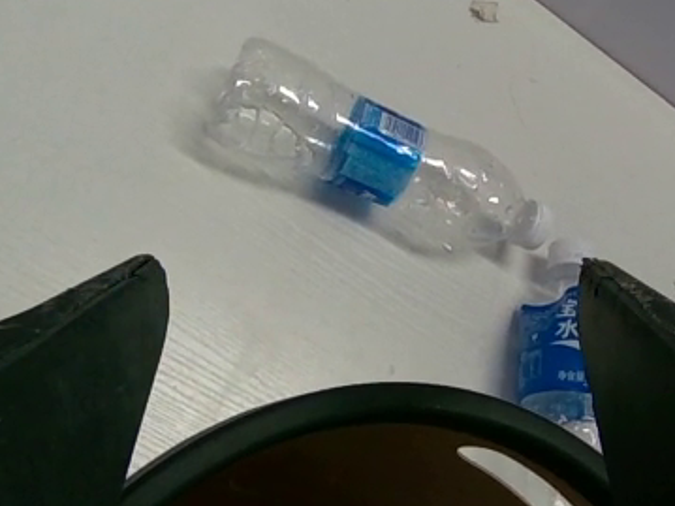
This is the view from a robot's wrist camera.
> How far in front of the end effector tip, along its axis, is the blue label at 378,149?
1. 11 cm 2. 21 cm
2
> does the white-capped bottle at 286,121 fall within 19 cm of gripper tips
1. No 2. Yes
1
